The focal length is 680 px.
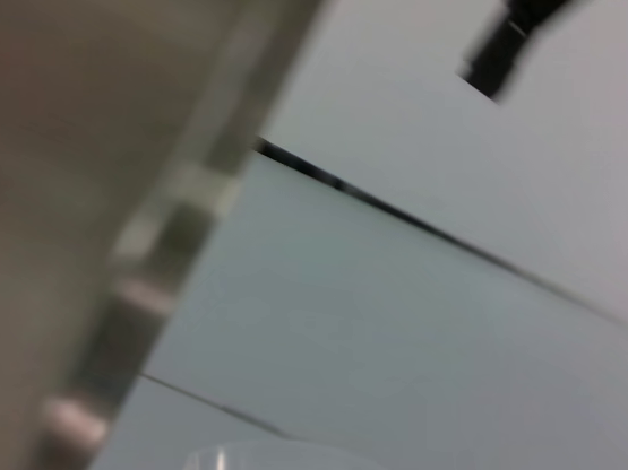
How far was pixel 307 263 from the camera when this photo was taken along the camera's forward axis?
716mm

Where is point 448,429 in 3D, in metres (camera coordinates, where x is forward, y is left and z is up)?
(0.613, -0.120, -0.174)

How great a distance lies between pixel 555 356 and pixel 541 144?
0.24 meters

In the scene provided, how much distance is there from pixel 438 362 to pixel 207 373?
0.798ft

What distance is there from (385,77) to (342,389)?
358mm

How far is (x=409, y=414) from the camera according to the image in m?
0.61

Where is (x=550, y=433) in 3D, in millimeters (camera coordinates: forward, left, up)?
(669, -229, -192)

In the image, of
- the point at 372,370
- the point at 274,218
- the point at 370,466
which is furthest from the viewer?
the point at 274,218

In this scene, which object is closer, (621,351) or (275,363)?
(275,363)

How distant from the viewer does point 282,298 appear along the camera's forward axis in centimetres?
65.8

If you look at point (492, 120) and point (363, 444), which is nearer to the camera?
point (363, 444)

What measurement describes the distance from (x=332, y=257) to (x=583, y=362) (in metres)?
0.31

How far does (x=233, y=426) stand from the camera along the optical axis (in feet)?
1.72

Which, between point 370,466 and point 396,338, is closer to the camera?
point 370,466

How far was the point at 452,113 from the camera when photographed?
0.77 meters

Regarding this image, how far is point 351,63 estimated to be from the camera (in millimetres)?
764

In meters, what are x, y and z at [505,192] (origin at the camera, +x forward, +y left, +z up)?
(0.775, -0.215, 0.048)

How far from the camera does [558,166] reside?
775 millimetres

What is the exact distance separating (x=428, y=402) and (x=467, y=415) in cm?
4.2

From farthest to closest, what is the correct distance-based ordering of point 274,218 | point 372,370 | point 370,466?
point 274,218 > point 372,370 > point 370,466

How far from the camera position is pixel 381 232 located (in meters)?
0.78

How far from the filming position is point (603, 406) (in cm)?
73.5

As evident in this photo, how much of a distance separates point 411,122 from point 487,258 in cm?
17.6
